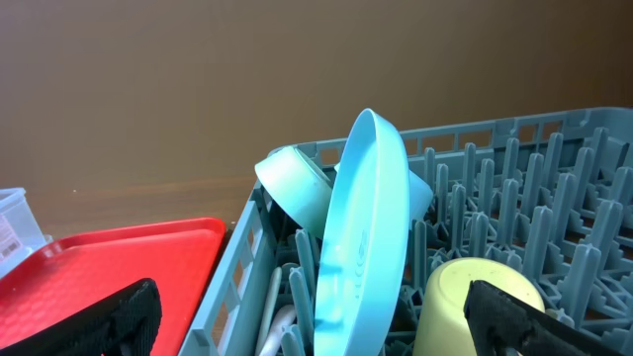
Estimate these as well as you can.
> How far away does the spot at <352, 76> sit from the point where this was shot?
55.0cm
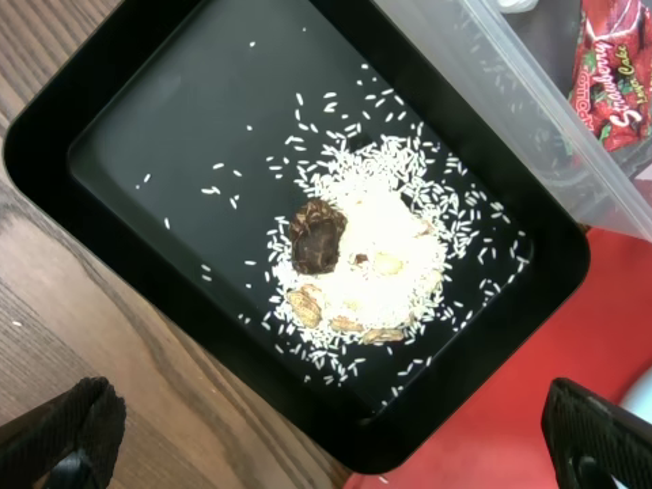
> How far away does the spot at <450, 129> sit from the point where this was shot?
25.2cm
